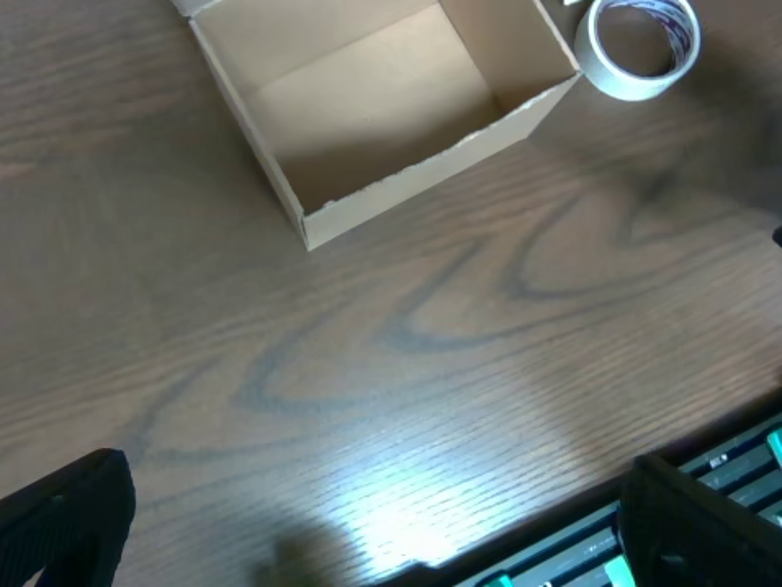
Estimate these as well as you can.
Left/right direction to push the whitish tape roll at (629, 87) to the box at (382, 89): left.
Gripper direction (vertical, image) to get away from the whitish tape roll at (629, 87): down.
